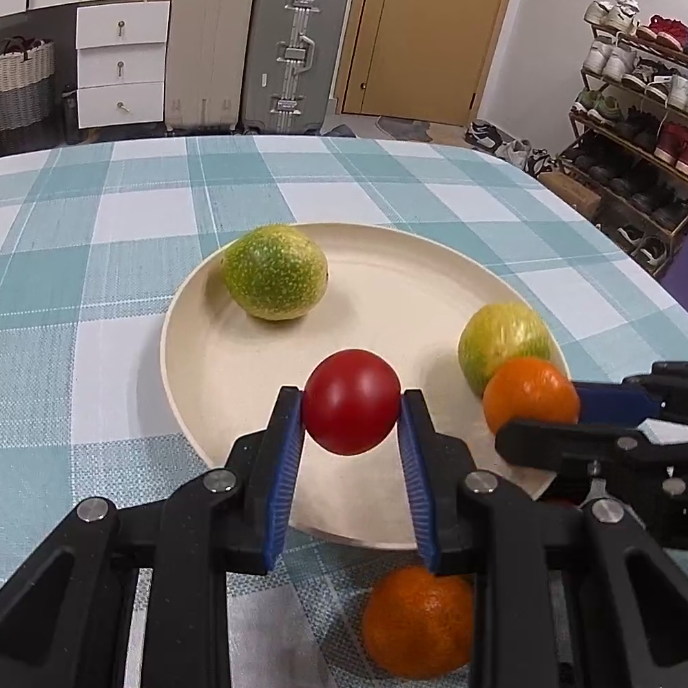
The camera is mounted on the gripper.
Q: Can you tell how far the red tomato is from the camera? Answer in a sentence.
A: It's 0.111 m away.
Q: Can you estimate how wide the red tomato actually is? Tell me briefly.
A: roughly 0.027 m
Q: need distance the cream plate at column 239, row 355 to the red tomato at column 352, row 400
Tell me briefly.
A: Somewhere around 0.145 m.
